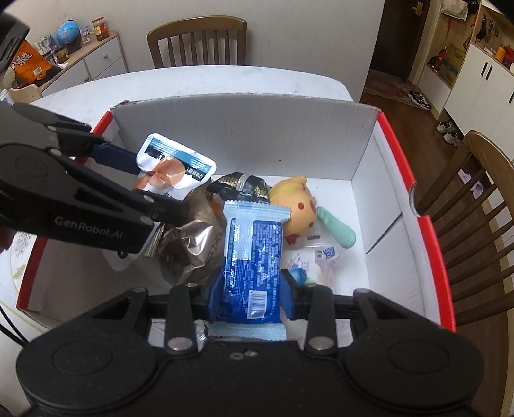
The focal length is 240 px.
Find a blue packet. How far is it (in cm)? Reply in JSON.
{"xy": [254, 225], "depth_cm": 16.0}
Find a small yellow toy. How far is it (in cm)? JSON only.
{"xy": [291, 193], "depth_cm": 19.6}
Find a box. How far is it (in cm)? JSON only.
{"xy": [343, 145], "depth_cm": 23.3}
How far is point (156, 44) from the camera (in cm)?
80.2
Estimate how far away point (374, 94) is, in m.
1.838
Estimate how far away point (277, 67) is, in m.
0.996
